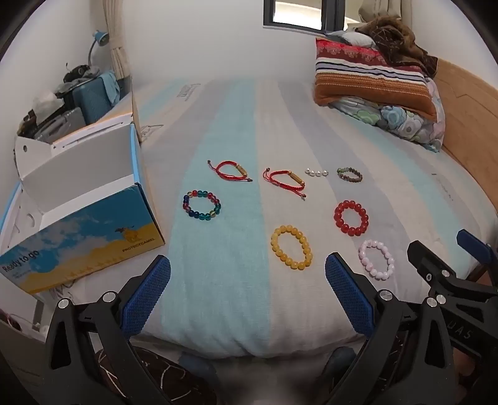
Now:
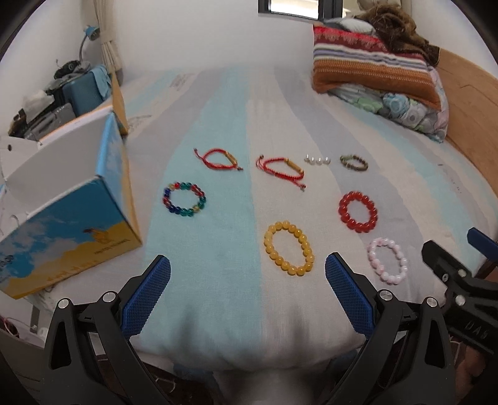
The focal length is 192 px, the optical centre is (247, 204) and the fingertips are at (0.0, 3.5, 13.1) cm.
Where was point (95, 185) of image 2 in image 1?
[132, 191]
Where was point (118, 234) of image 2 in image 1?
[146, 234]
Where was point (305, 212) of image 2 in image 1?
[305, 218]
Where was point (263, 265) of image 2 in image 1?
[271, 262]
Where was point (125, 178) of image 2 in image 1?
[147, 185]
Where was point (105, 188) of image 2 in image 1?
[141, 194]
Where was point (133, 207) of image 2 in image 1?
[155, 211]
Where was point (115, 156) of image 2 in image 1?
[139, 164]
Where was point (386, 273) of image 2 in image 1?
[375, 270]
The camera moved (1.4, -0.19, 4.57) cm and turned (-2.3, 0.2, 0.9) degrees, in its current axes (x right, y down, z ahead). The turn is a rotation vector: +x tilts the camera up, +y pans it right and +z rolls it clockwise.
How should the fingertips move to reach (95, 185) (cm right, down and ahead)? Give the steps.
Match in image 1: (132, 191)
Lens distortion: too large to triangulate
Estimated depth ≈ 13.6 cm
Right of the camera ≈ -14.1 cm
Down from the camera ≈ -1.7 cm
Offset = (right, down, depth) − fingertips = (-14.1, -1.7, 13.6) − (0.0, 3.5, 13.1) = (-14.1, -5.2, 0.5) cm
Would the fingertips close on that exact spot? no
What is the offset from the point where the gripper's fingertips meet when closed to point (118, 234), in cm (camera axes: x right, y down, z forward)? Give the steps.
Match in image 1: (146, 234)
Lens distortion: too large to triangulate
Estimated depth ≈ 18.7 cm
Right of the camera ≈ -15.3 cm
Down from the camera ≈ 3.5 cm
Offset = (right, down, depth) − fingertips = (-15.3, 3.5, 18.7) − (0.0, 3.5, 13.1) = (-15.3, 0.0, 5.6) cm
Would the fingertips close on that exact spot? no
